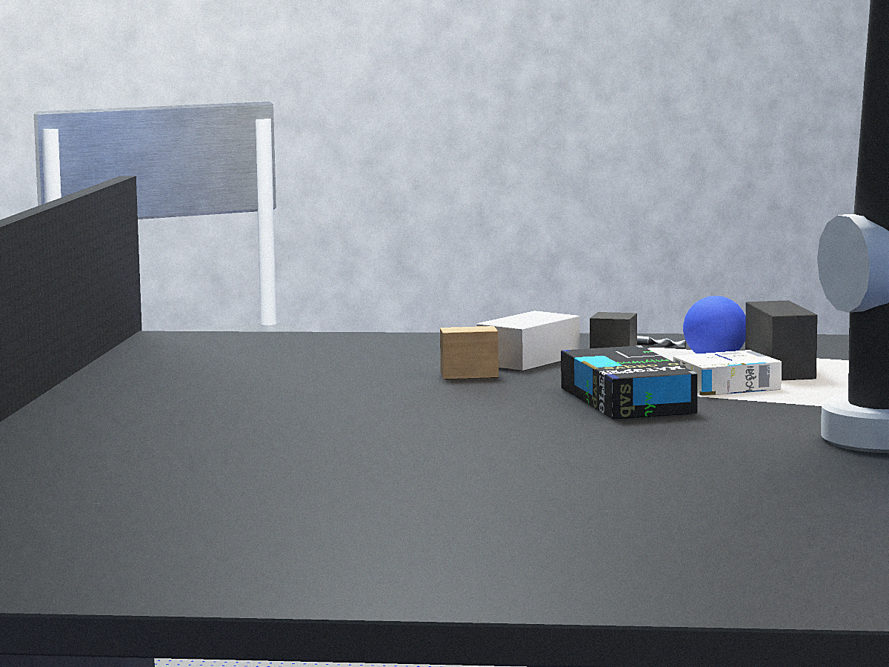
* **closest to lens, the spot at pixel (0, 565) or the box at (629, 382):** The spot at pixel (0, 565)
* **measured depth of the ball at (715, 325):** 2.3 m
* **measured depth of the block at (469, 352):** 2.3 m
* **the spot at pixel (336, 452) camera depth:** 2.0 m
